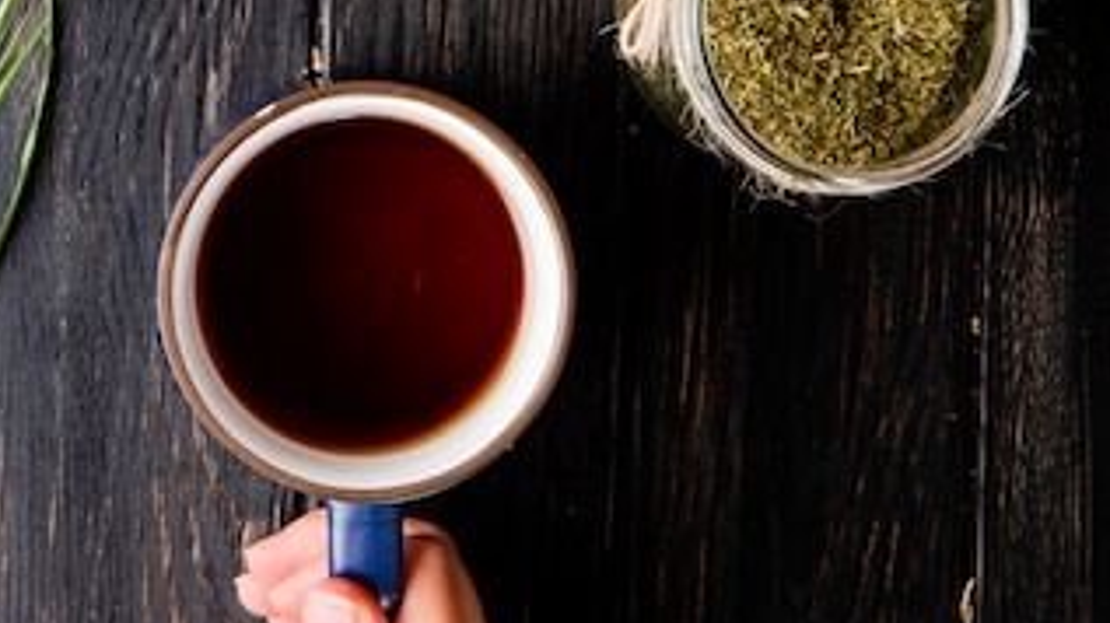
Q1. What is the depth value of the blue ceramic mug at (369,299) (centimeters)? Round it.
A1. roughly 69 cm

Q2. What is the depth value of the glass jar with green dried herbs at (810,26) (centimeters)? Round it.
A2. roughly 66 cm

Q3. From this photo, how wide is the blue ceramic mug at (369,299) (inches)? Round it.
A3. roughly 4 in

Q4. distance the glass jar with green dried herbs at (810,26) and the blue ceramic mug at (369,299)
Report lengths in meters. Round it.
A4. roughly 0.12 m

